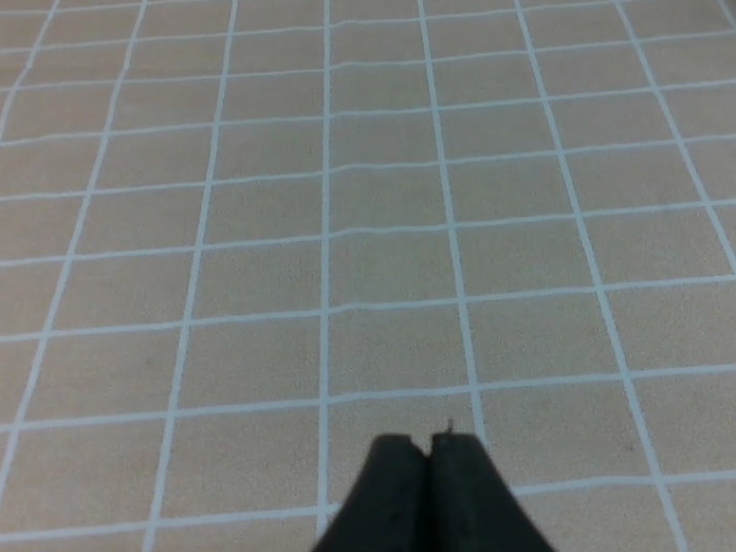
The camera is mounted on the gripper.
Give me the depth of the surface at (476, 11). Roughly is fine. Tell me briefly.
Answer: Estimated at 45 centimeters.
What's the camera's distance to the surface at (230, 268)? Roughly is fine. Answer in a sentence.
Answer: The camera is 33 centimeters from the surface at (230, 268).
Under 10 centimeters from the camera, the surface at (601, 215)?
Answer: no
Depth check: which is nearer the camera, the surface at (602, 107) or the surface at (510, 278)? Tell me briefly.
Answer: The surface at (510, 278), I think.
